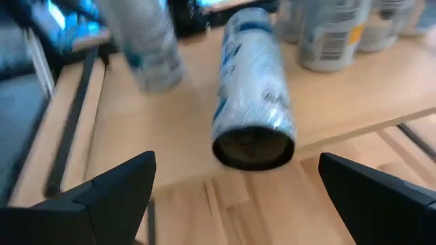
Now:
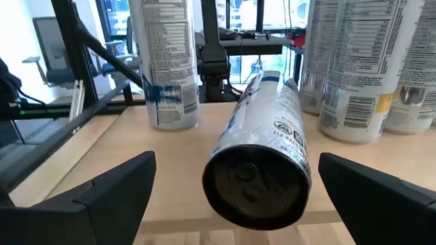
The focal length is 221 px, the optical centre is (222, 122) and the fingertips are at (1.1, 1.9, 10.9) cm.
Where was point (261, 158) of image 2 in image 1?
[256, 131]
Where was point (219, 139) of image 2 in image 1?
[219, 116]
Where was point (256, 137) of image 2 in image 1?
[249, 116]
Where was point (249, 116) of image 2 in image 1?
[239, 90]
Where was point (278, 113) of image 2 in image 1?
[263, 79]
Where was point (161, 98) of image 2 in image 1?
[145, 62]
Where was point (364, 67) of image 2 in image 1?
[338, 3]
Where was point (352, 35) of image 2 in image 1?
out of view
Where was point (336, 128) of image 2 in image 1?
[313, 62]
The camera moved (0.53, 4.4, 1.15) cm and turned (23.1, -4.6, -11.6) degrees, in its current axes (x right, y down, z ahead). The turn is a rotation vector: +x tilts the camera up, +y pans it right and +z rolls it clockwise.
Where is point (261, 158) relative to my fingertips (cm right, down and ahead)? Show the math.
Match in image 1: (256, 131)
Lens distortion: small
With the camera's turn undone = (256, 131) rotated by (-23.1, 4.6, 11.6) degrees = (267, 237)
Disparity in y = 237 − 158 = 79 px
Pixels from centre = 237 − 122 = 115 px
Depth = (focal length × move down − pixels from centre × move ahead) / disparity = (221 × 4.4 − 115 × 1.15) / 79 = (972.4 − 132.25) / 79 = 840.15 / 79 = 10.6 cm
Right of the camera = (x − centre x) × depth / focal length = (261 − 222) × 10.6 / 221 = 1.9 cm
Down from the camera = (y − centre y) × depth / focal length = (158 − 122) × 10.6 / 221 = 1.7 cm
Offset = (right, down, depth) − fingertips = (1.9, 1.7, 10.6) − (1.1, 1.9, 10.9) = (0.8, -0.2, -0.3) cm
Would the fingertips close on that exact spot? yes
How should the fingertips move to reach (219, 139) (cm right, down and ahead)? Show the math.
Match in image 1: (219, 116)
Lens distortion: small
With the camera's turn undone = (219, 116) rotated by (-23.1, 4.6, 11.6) degrees = (229, 210)
Disparity in y = 210 − 139 = 71 px
Pixels from centre = 210 − 122 = 88 px
Depth = (focal length × move down − pixels from centre × move ahead) / disparity = (221 × 4.4 − 88 × 1.15) / 71 = (972.4 − 101.2) / 71 = 871.2 / 71 = 12.3 cm
Right of the camera = (x − centre x) × depth / focal length = (219 − 222) × 12.3 / 221 = -0.2 cm
Down from the camera = (y − centre y) × depth / focal length = (139 − 122) × 12.3 / 221 = 0.9 cm
Offset = (right, down, depth) − fingertips = (-0.2, 0.9, 12.3) − (1.1, 1.9, 10.9) = (-1.3, -1.0, 1.4) cm
Would the fingertips close on that exact spot? no
